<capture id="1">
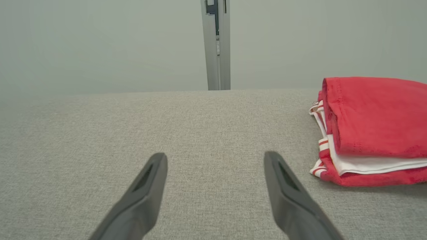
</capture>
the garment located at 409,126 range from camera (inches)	9.5
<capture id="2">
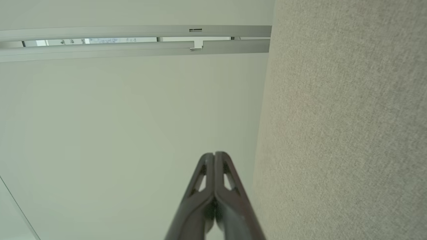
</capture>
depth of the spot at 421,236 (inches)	5.5
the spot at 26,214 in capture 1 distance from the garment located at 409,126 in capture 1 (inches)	15.4
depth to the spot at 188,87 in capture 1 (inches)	32.4
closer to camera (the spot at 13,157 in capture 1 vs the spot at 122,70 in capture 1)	spot at 13,157 in capture 1
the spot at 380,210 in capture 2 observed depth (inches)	6.7
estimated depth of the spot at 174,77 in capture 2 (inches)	30.1
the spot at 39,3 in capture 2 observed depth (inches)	24.8
